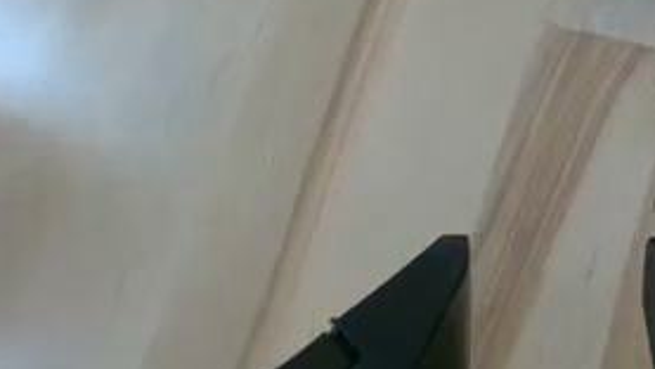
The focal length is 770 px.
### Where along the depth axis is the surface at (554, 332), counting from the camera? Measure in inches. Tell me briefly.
Looks like 7.9 inches.

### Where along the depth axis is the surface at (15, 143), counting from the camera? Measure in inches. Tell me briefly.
Looks like 11.1 inches.

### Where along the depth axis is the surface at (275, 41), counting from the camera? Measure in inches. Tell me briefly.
Looks like 9.9 inches.

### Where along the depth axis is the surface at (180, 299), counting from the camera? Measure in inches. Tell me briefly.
Looks like 9.6 inches.

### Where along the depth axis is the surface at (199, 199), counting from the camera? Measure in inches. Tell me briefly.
Looks like 9.8 inches.

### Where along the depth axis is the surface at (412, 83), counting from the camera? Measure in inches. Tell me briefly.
Looks like 9.1 inches.

